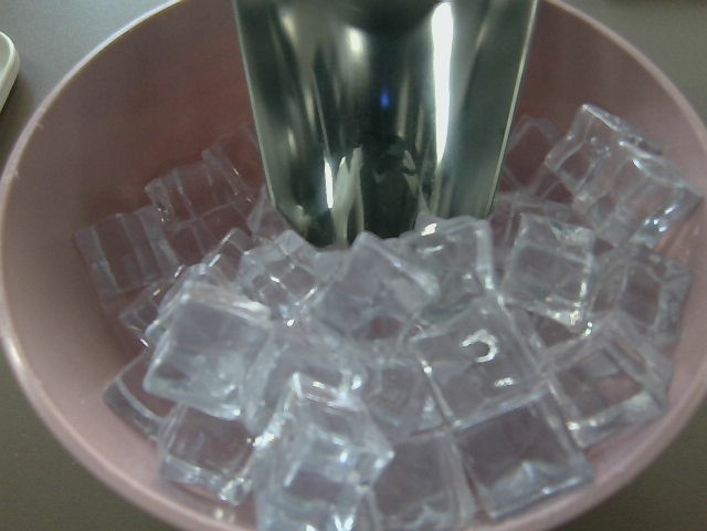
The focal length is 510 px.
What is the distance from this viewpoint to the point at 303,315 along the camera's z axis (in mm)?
107

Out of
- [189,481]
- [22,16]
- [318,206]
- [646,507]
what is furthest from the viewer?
[22,16]

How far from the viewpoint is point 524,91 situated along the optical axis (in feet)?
0.673

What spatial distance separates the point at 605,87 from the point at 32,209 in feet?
0.611

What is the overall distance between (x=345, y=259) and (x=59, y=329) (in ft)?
0.227

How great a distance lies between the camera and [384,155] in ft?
0.529

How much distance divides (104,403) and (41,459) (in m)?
0.128

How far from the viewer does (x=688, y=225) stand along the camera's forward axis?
11.4 centimetres

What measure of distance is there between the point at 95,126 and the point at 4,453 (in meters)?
0.139

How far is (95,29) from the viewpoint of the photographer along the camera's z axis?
325mm

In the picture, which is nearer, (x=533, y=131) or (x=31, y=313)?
(x=31, y=313)

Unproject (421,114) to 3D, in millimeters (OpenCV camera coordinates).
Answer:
(15, -34, 114)

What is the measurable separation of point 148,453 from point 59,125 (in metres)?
0.102

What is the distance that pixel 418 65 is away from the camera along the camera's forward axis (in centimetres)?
10.5

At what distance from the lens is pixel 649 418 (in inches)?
3.66

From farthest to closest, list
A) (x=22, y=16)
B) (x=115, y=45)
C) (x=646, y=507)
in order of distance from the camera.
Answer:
(x=22, y=16) > (x=646, y=507) > (x=115, y=45)

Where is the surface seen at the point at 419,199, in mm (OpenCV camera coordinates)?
(16, -17, 126)

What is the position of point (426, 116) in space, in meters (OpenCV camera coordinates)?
(0.016, -0.034, 0.114)

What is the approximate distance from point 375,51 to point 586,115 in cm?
8.1

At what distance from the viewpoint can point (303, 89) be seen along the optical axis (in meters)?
0.111

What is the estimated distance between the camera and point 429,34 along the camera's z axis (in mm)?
100

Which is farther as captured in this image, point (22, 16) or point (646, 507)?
point (22, 16)

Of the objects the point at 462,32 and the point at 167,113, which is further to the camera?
the point at 167,113
